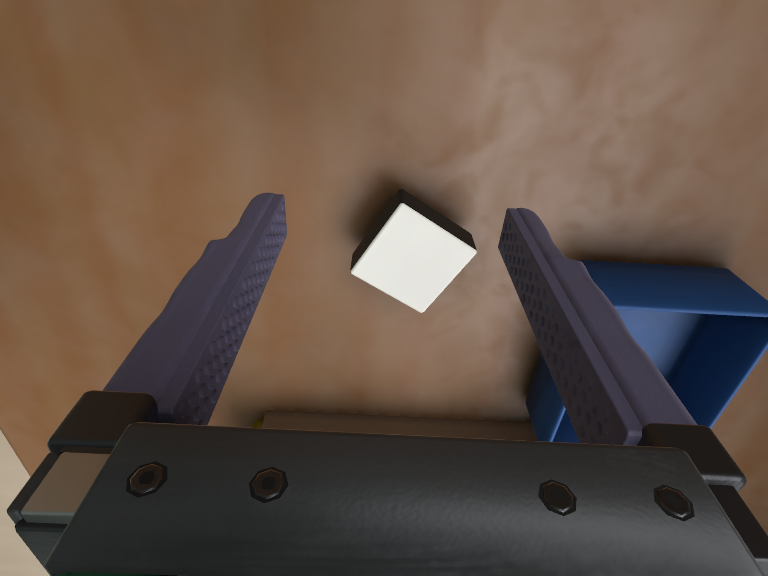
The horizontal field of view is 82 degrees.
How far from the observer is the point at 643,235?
0.863ft

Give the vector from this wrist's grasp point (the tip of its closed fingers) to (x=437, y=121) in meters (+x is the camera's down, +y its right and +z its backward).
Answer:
(-0.061, 0.024, -0.062)

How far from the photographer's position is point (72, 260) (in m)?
0.277

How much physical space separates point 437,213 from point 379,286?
0.051m

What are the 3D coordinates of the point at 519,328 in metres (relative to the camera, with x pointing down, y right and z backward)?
(0.028, 0.092, -0.303)

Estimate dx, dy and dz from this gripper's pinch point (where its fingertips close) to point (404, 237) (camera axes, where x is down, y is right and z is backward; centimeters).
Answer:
(-0.1, 0.7, -6.2)

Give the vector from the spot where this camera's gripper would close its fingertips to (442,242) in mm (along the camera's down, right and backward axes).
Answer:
(1, 26, -64)

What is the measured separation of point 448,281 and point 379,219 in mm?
51

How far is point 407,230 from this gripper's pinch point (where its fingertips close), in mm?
61

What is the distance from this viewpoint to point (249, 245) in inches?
5.03

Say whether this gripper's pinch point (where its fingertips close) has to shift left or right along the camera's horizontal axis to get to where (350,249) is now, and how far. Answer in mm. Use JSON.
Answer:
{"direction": "left", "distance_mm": 24}

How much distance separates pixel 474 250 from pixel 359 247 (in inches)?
2.50

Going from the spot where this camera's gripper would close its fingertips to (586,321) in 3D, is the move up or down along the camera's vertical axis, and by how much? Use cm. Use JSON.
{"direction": "down", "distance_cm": 3.3}

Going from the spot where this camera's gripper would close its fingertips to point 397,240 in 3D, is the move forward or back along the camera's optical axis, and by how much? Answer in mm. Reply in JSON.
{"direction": "forward", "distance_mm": 63}

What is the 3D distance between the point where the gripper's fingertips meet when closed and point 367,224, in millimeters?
96

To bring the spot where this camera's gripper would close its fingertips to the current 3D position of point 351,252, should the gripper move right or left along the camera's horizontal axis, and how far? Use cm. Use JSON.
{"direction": "left", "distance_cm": 2.4}

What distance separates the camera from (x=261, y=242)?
132 mm

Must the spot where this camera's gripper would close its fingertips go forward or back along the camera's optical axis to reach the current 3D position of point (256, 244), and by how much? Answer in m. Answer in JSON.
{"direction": "back", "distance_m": 0.038}

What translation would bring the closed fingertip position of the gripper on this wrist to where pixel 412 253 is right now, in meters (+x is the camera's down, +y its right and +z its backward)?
(0.007, 0.011, -0.067)

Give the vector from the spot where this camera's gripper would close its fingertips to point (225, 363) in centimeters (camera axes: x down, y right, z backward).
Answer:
(4.3, -4.1, 6.2)
